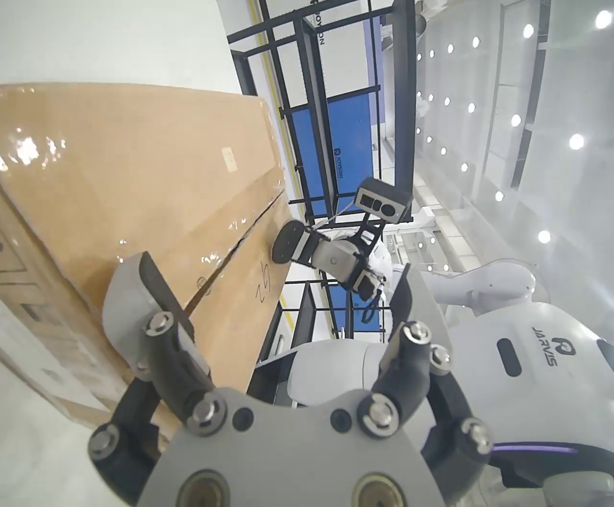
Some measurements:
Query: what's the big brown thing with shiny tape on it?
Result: it's a cardboard box.
Query: Depth of the surface at (486, 75) minus depth of the blue panel near (354, 138)? Tell me briefly.
Result: 1.38 m more distance.
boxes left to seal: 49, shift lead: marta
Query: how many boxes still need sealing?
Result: 49 boxes
Query: Is the surface at (294, 128) more in the foreground than the surface at (466, 365)? Write 1 for yes and 0 for no.
Result: 0
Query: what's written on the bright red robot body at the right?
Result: it's white, not red, and says jarvis
Query: Can you estimate how far the surface at (127, 190) is from the blue panel near (354, 138)? Tell me briefly.
Result: Just about 3.04 m.
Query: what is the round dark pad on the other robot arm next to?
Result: it's right next to the edge of the cardboard box.
